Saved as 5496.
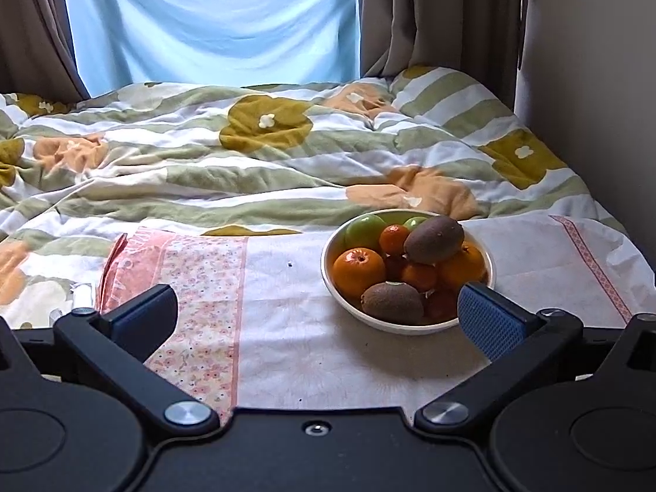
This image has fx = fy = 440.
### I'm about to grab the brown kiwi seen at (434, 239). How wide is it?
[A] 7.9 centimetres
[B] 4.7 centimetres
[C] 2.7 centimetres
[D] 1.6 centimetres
[B]

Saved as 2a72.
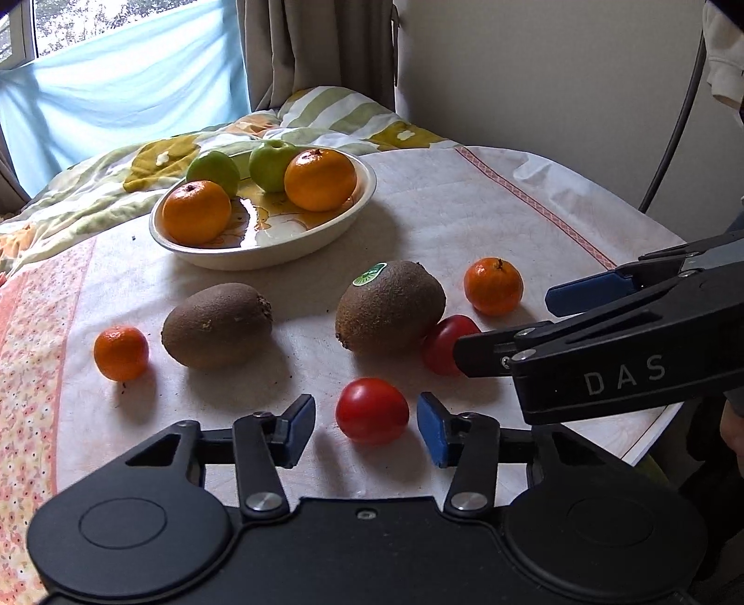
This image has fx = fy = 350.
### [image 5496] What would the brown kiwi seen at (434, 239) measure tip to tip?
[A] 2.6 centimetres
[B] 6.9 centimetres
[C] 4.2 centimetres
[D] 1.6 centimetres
[B]

